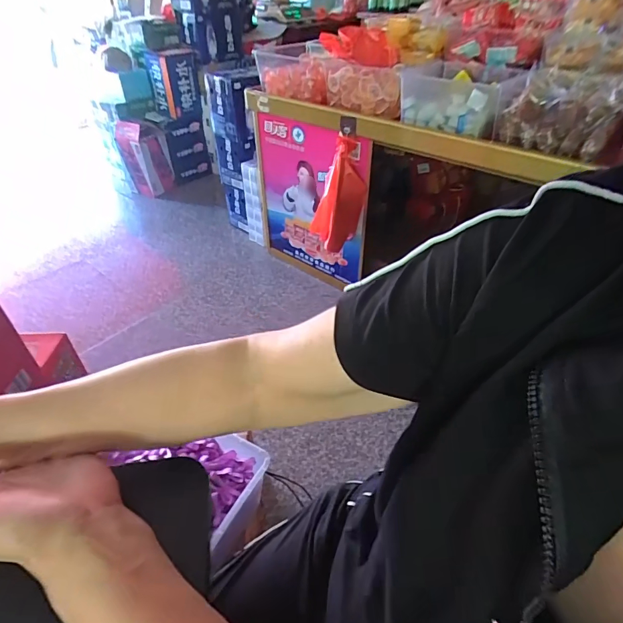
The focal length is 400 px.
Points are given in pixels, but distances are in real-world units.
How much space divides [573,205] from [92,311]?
1.912 m

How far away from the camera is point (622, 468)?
0.484 ft

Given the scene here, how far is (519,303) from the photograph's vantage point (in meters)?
0.190

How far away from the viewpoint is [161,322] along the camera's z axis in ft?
5.534

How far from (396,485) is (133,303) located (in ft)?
5.695

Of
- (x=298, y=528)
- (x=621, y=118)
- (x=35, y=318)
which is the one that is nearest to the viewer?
(x=298, y=528)

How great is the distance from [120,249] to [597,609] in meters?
2.349

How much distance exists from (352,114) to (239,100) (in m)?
0.635

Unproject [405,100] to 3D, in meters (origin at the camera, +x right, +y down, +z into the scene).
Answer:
(0.309, -0.692, 1.316)

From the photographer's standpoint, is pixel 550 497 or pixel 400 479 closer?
pixel 550 497

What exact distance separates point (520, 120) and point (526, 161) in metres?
0.115

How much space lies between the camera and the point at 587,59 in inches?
49.57

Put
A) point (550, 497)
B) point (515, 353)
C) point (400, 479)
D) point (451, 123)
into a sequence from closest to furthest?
point (550, 497), point (515, 353), point (400, 479), point (451, 123)

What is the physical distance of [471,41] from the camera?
1413mm

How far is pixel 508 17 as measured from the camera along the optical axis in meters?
1.414

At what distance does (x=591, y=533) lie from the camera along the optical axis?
0.152 m

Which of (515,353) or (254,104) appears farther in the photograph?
(254,104)

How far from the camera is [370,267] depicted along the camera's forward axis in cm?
200.0

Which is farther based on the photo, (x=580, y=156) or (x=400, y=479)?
(x=580, y=156)

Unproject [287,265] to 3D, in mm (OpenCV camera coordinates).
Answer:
(-120, -232, 2023)

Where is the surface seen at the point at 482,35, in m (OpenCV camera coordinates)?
(0.598, -0.963, 1.400)

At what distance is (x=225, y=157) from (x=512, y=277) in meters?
2.089

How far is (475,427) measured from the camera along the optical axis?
0.714ft
